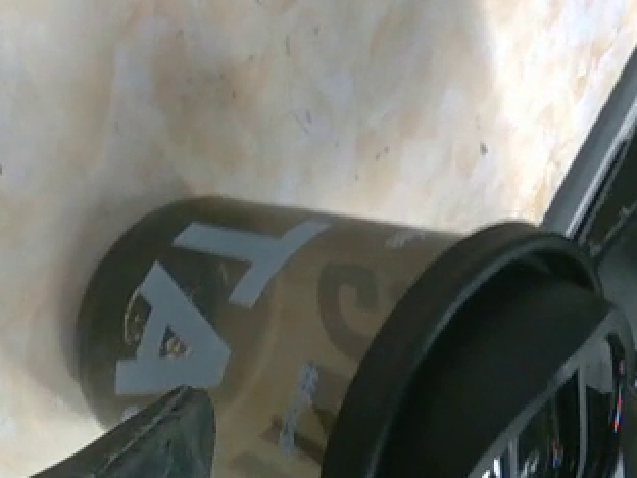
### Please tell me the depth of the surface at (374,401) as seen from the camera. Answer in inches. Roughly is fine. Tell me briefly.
The surface at (374,401) sits 6 in from the camera.

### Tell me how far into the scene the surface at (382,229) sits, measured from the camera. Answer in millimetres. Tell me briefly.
In this image, the depth of the surface at (382,229) is roughly 181 mm.

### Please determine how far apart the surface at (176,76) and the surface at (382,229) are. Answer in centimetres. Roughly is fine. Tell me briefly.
As the crow flies, the surface at (176,76) to the surface at (382,229) is 7 cm.

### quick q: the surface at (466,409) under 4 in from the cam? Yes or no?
No

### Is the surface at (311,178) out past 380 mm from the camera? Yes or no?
No

